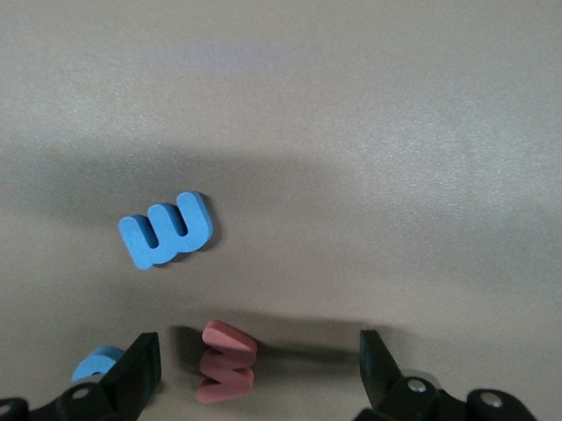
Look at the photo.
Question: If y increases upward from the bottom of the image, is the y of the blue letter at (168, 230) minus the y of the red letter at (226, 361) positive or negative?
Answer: positive

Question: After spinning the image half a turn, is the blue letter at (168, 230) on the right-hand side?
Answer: yes

